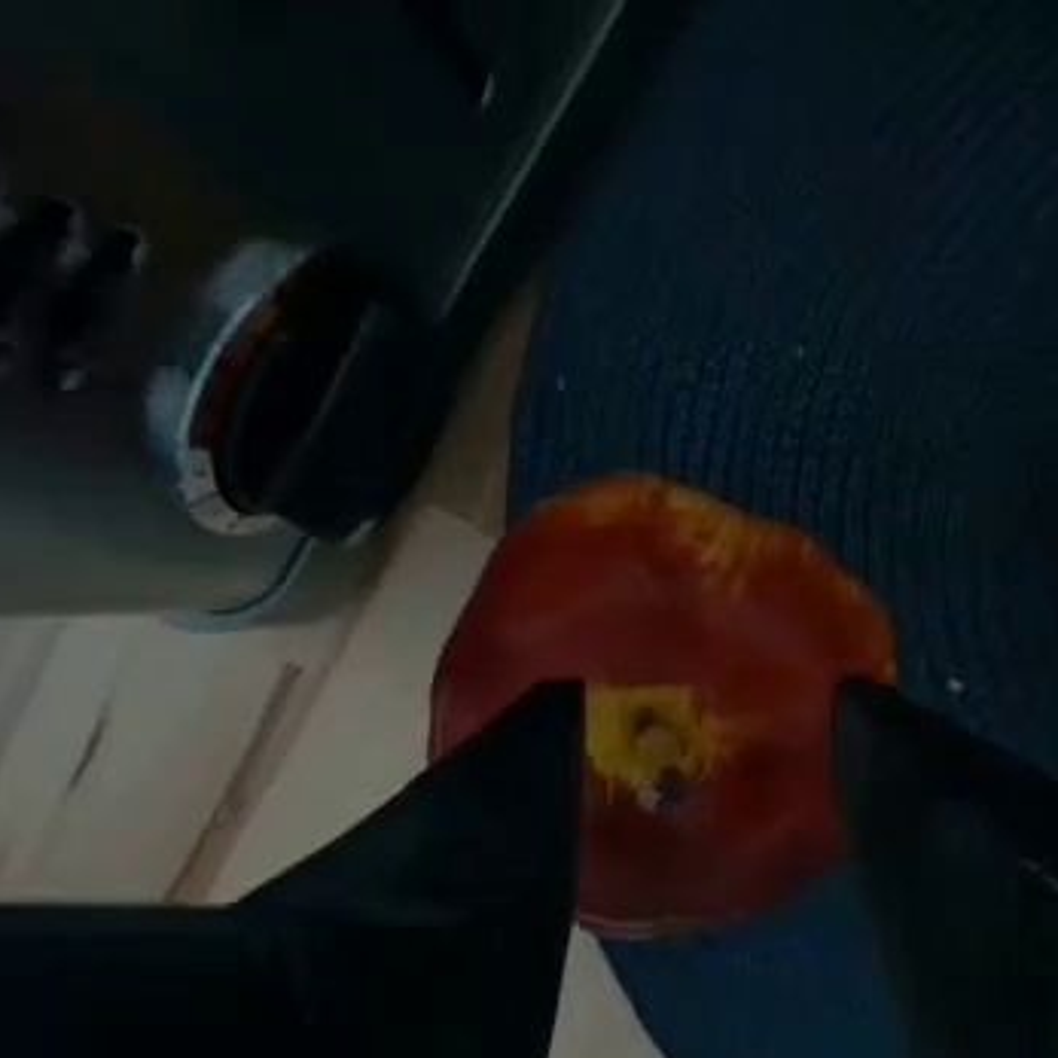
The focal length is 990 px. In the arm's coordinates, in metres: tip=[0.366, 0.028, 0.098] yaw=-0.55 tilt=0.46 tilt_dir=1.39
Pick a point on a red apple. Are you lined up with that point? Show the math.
Red apple: pixel (660, 733)
Spot straight below the gripper: (732, 724)
Offset right in the image ≈ -0.008 m
Offset up in the image ≈ -0.002 m
Image right, in the arm's axes = (cos(yaw), sin(yaw)) = (cos(-0.55), sin(-0.55)) = (0.853, -0.523)
Image up, in the arm's axes = (-sin(yaw), cos(yaw)) = (0.523, 0.853)
Move = offset right * image right + offset up * image up = -0.008 * (0.853, -0.523) + (-0.002) * (0.523, 0.853) = (-0.008, 0.002) m
Target = tip + move = (0.366, 0.028) + (-0.008, 0.002) = (0.358, 0.030) m
Length of the move = sqrt((-0.008)^2 + 0.002^2) = 0.008 m
Lined up (within 0.02 m)? 0.008 < 0.02, so yes
